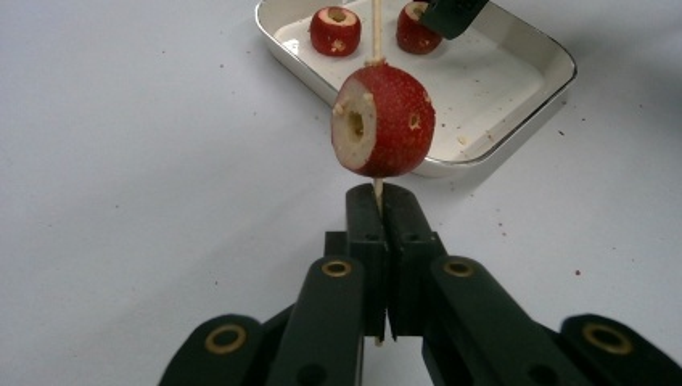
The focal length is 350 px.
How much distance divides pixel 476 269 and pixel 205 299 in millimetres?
94

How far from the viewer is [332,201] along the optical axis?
150 millimetres

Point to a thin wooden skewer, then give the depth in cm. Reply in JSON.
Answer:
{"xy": [378, 192], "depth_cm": 9.2}

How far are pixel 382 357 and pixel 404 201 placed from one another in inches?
2.41

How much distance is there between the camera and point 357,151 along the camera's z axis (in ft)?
0.278

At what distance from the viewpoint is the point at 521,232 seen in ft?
0.510

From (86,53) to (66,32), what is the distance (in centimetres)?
2.2

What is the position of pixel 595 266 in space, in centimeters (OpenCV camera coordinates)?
(11.1, 3.2, 15.1)

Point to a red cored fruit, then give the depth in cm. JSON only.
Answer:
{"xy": [383, 121], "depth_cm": 7.6}

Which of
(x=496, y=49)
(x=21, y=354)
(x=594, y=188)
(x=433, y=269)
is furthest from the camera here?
(x=496, y=49)

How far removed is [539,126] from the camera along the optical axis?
0.199 meters

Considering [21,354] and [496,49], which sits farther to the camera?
[496,49]

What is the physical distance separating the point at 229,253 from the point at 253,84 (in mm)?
95

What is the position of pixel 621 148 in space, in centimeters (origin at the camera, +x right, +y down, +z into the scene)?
(16.1, -2.5, 19.8)

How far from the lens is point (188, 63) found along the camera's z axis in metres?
0.185

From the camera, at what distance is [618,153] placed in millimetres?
195

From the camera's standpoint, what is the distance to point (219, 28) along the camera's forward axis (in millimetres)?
205

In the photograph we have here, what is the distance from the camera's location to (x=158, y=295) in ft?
0.391
